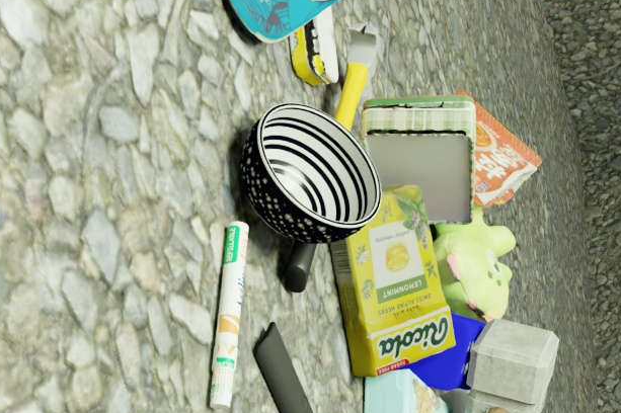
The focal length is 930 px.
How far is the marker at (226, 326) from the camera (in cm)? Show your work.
Edges: (238, 221), (219, 408)
Actual span across the view ≈ 13.8 cm
Span in the image = √((238 - 219)² + (408 - 221)²) = 188 px
Depth = focal length × actual span / span in the image = 930 × 13.8 / 188 = 68.3 cm
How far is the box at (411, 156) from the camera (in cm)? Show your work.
Edges: (431, 96), (431, 222)
Actual span across the view ≈ 13.5 cm
Span in the image = 222 - 96 = 126 px
Depth = focal length × actual span / span in the image = 930 × 13.5 / 126 = 99.6 cm
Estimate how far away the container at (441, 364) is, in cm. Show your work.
Edges: (454, 312), (429, 387)
Actual span across the view ≈ 9.1 cm
Span in the image = √((454 - 429)² + (387 - 312)²) = 79 px
Depth = focal length × actual span / span in the image = 930 × 9.1 / 79 = 107.1 cm
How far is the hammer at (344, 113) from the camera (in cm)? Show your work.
Edges: (368, 28), (293, 292)
Actual span across the view ≈ 26.1 cm
Span in the image = √((368 - 293)² + (292 - 28)²) = 274 px
Depth = focal length × actual span / span in the image = 930 × 26.1 / 274 = 88.6 cm
